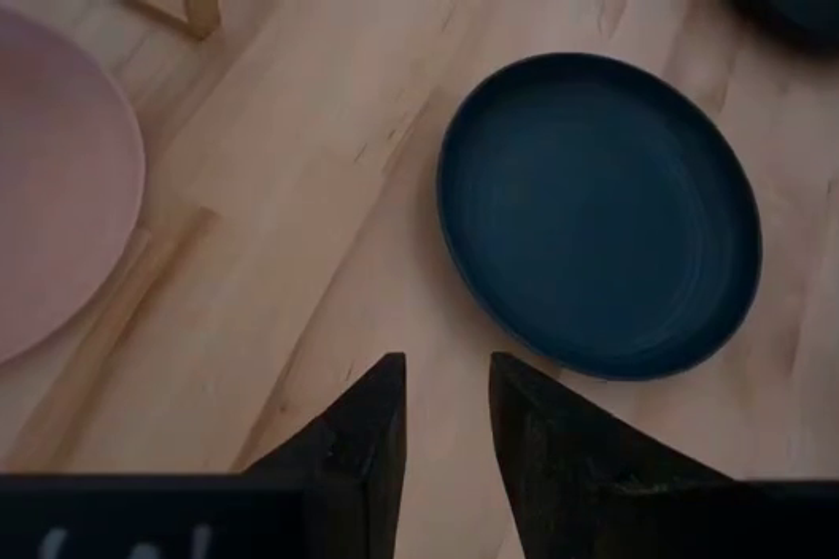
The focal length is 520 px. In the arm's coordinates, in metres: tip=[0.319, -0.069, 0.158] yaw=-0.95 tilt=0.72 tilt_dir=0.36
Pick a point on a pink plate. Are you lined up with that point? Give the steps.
Pink plate: pixel (19, 159)
Spot straight below the gripper: (357, 435)
Error right in the image ≈ -0.180 m
Error up in the image ≈ 0.134 m
Image right, in the arm's axes = (cos(yaw), sin(yaw)) = (cos(-0.95), sin(-0.95)) = (0.582, -0.813)
Image up, in the arm's axes = (-sin(yaw), cos(yaw)) = (0.813, 0.582)
Move = error right × image right + error up × image up = -0.180 × (0.582, -0.813) + 0.134 × (0.813, 0.582) = (0.004, 0.224) m
New position = tip + move = (0.319, -0.069) + (0.004, 0.224) = (0.323, 0.155) m
Length of the move = √(0.004² + 0.224²) = 0.224 m
Lined up (within 0.02 m)? 0.224 ≥ 0.02, so no
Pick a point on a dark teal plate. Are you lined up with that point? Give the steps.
Dark teal plate: pixel (599, 216)
Spot straight below the gripper: (357, 435)
Error right in the image ≈ 0.139 m
Error up in the image ≈ 0.128 m
Image right, in the arm's axes = (cos(yaw), sin(yaw)) = (cos(-0.95), sin(-0.95)) = (0.582, -0.813)
Image up, in the arm's axes = (-sin(yaw), cos(yaw)) = (0.813, 0.582)
Move = error right × image right + error up × image up = 0.139 × (0.582, -0.813) + 0.128 × (0.813, 0.582) = (0.185, -0.039) m
New position = tip + move = (0.319, -0.069) + (0.185, -0.039) = (0.504, -0.108) m
Length of the move = √(0.185² + (-0.039)²) = 0.189 m
Lined up (within 0.02 m)? 0.189 ≥ 0.02, so no
